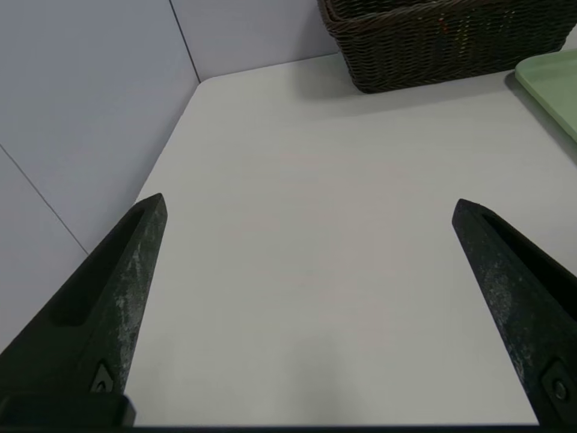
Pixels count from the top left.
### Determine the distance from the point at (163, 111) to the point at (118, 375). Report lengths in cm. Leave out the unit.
51.0

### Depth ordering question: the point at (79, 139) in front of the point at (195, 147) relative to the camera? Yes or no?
Yes

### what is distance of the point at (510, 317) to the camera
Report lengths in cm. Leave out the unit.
9.2

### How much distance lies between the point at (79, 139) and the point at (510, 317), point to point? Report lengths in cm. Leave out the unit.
38.9

